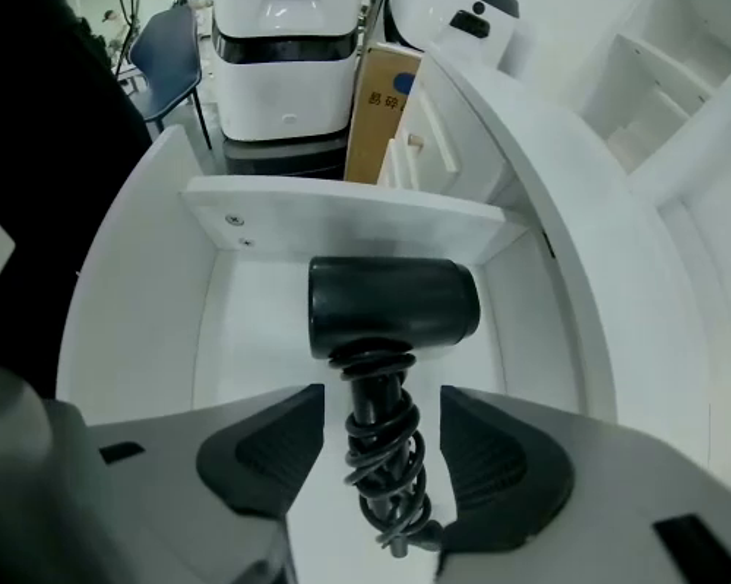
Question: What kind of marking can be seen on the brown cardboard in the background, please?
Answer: Printed Chinese characters and a blue circle

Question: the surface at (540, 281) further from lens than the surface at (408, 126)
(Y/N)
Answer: N.

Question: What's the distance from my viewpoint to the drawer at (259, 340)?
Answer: 0.171 m.

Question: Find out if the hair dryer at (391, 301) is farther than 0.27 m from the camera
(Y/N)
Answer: N.

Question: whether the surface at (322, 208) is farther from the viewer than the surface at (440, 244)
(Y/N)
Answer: N.

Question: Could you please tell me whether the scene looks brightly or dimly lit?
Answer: Brightly lit

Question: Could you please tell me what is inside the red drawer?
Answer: The drawer is white, not red; a black hair dryer is in or above it.

